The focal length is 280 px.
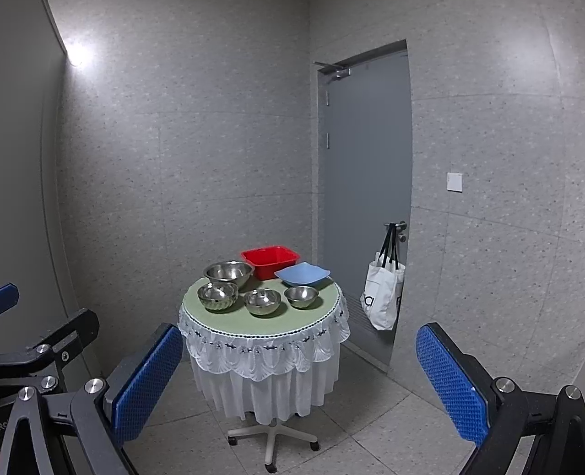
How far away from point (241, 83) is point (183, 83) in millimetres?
403

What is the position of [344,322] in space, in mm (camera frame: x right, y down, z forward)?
(181, 293, 936)

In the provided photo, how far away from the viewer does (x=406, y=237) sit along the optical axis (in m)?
1.568

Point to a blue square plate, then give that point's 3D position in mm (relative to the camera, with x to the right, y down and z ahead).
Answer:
[302,274], at (41, 147, 1122)

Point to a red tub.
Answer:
(270, 260)

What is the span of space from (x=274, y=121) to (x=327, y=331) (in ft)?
5.153

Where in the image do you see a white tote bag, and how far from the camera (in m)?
[384, 299], 1.549 m

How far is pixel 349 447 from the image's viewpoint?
118.3 cm

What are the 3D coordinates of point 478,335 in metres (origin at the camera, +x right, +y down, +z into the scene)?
(0.938, 0.487, 1.136)

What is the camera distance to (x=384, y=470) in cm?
99.9

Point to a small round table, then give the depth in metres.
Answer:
(258, 326), 0.812 metres

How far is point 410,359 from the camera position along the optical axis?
5.066 feet

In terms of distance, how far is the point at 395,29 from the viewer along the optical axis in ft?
4.033

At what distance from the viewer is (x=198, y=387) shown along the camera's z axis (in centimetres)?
97.3

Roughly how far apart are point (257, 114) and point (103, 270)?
146.2 cm

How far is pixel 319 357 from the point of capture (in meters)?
0.837

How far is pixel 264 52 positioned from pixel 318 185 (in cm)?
112.9

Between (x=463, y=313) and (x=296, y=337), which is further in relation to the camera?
(x=463, y=313)

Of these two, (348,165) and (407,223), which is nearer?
(407,223)

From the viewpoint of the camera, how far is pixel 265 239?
207.4 cm
